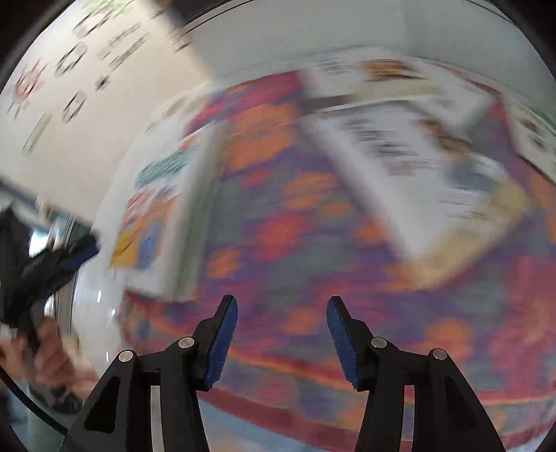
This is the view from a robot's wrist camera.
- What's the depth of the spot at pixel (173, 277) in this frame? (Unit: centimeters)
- 19.0cm
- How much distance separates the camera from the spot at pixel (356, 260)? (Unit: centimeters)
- 15.5cm
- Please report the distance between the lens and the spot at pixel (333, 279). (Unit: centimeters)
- 15.7cm
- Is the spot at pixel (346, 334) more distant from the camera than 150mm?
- No
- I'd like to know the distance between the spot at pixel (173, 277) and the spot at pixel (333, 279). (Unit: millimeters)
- 148mm
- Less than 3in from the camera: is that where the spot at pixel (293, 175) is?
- No
